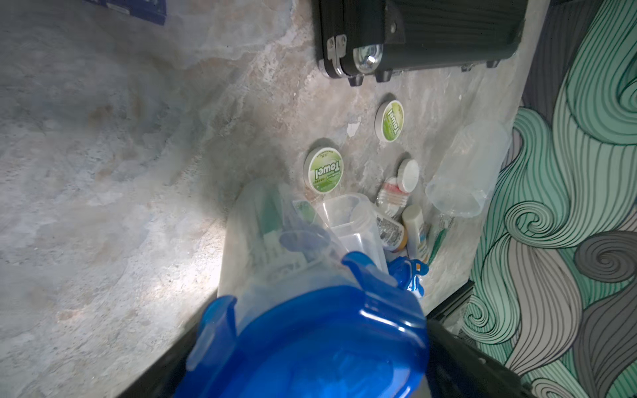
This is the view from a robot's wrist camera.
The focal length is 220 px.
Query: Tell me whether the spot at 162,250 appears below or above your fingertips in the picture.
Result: Above
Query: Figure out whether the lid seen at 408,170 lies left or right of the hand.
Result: Right
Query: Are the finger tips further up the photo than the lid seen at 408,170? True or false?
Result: False
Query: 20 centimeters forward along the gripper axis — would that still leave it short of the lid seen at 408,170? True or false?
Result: True
